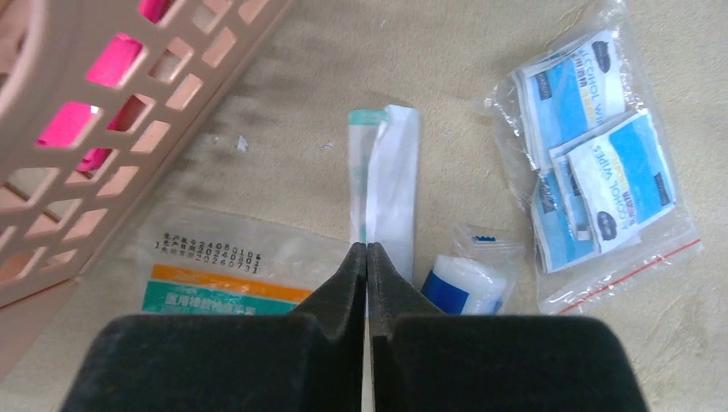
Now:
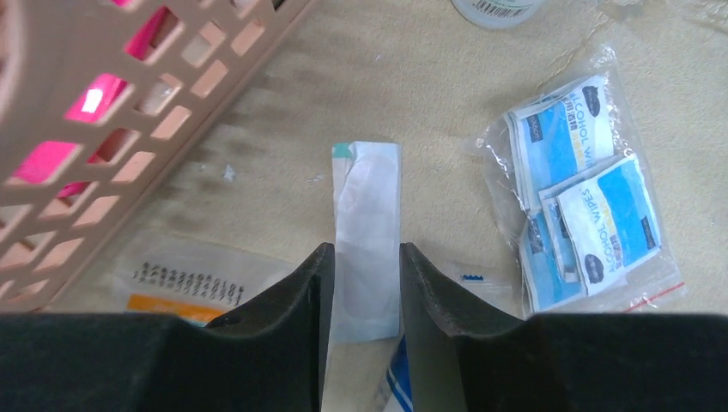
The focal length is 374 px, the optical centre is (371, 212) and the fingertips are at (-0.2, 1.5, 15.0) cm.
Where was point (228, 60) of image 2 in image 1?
[236, 28]
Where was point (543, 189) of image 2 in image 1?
[554, 147]
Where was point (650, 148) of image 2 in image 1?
[663, 104]
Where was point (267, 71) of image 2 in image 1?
[274, 41]
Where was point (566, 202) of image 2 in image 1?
[577, 160]
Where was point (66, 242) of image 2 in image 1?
[91, 211]
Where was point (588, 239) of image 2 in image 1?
[600, 196]
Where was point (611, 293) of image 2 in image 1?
[625, 250]
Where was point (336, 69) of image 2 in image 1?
[342, 36]
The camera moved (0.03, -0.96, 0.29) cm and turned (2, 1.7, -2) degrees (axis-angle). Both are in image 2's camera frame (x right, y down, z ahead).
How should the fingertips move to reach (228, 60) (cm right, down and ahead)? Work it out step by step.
Match in image 1: (236, 28)
Lens distortion: small
With the camera's turn undone = (236, 28) rotated by (-2, -1.7, 2) degrees = (232, 37)
Shift in y = 37 - 60 = -23 px
Pixels from centre = 37 - 212 = -175 px
Depth = (focal length * move down - pixels from centre * move ahead) / shift = (374 * (-0.96) - (-175) * 0.29) / (-23) = (-359.04 - (-50.75)) / (-23) = -308.29 / (-23) = 13.4 cm
Right of the camera = (x - centre x) * depth / focal length = (228 - 371) * 13.4 / 374 = -5.1 cm
Down from the camera = (y - centre y) * depth / focal length = (60 - 212) * 13.4 / 374 = -5.4 cm
Offset = (right, down, depth) - fingertips = (-5.1, -5.4, 13.4) - (-0.2, 1.5, 15.0) = (-4.9, -6.9, -1.6) cm
Would closing now pinch that exact spot? no
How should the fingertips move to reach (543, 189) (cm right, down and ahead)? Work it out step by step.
Match in image 1: (554, 147)
Lens distortion: small
With the camera's turn undone = (554, 147) rotated by (-2, -1.7, 2) degrees = (541, 167)
Shift in y = 167 - 189 = -22 px
Pixels from centre = 167 - 212 = -45 px
Depth = (focal length * move down - pixels from centre * move ahead) / shift = (374 * (-0.96) - (-45) * 0.29) / (-22) = (-359.04 - (-13.05)) / (-22) = -345.99 / (-22) = 15.7 cm
Right of the camera = (x - centre x) * depth / focal length = (543 - 371) * 15.7 / 374 = 7.2 cm
Down from the camera = (y - centre y) * depth / focal length = (189 - 212) * 15.7 / 374 = -1.0 cm
Offset = (right, down, depth) - fingertips = (7.2, -1.0, 15.7) - (-0.2, 1.5, 15.0) = (7.4, -2.5, 0.7) cm
Would closing now pinch that exact spot? no
